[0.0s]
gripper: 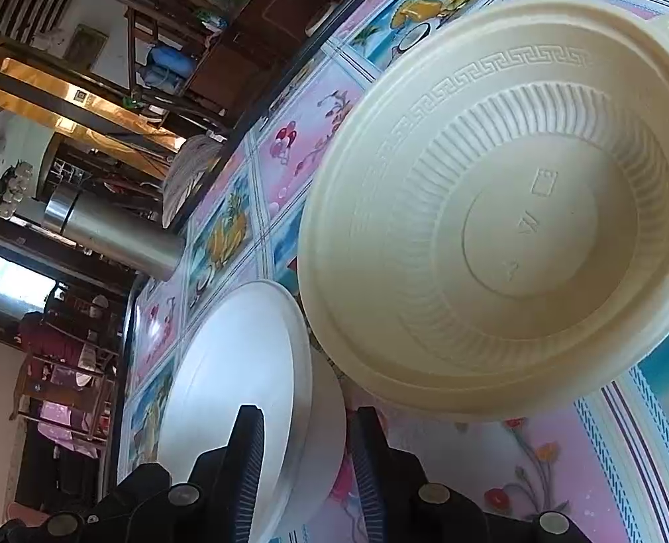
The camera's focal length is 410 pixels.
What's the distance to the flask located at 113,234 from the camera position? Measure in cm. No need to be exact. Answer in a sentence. I'd say 44 cm.
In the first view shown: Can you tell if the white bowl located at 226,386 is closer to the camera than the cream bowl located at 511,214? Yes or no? no
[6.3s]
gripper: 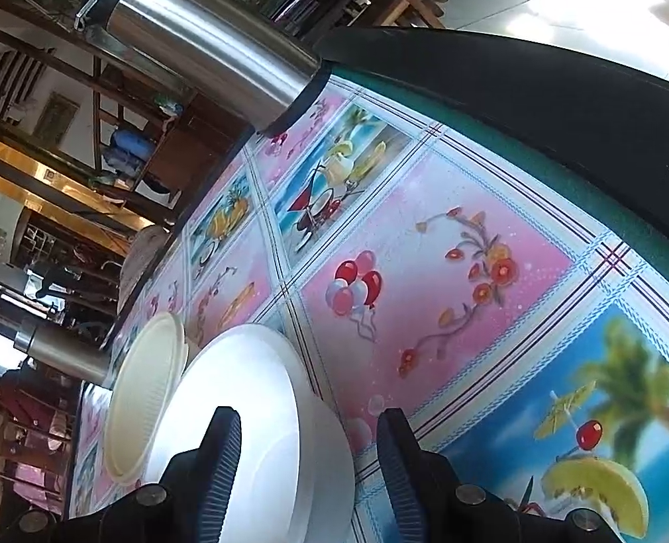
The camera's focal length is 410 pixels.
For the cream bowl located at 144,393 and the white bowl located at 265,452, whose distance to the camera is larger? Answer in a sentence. I'd go with the cream bowl.
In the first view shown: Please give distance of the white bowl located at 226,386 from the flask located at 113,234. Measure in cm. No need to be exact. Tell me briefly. Roughly 34 cm.
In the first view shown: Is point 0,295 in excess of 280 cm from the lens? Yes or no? yes
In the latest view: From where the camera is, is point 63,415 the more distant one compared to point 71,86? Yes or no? no
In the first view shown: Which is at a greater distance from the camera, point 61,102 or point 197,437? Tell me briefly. Point 61,102, I'd say.
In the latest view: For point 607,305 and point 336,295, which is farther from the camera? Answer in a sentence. Point 336,295 sits farther back.
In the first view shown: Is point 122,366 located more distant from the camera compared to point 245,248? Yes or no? yes
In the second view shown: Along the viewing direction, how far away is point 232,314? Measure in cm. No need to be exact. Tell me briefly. 33 cm or so.
